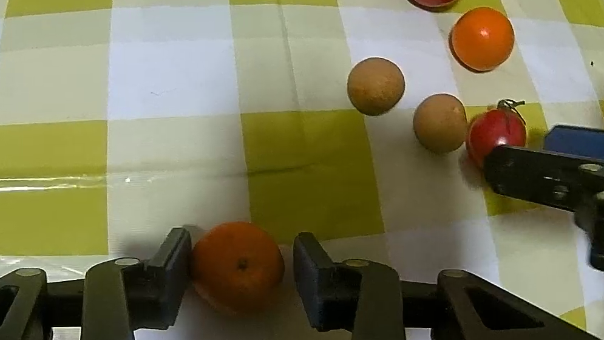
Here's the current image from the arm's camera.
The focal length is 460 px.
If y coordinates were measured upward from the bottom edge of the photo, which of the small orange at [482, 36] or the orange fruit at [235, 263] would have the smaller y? The orange fruit
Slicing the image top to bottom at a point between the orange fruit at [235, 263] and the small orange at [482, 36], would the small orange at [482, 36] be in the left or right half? Right
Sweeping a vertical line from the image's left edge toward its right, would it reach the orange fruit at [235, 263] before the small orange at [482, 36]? Yes
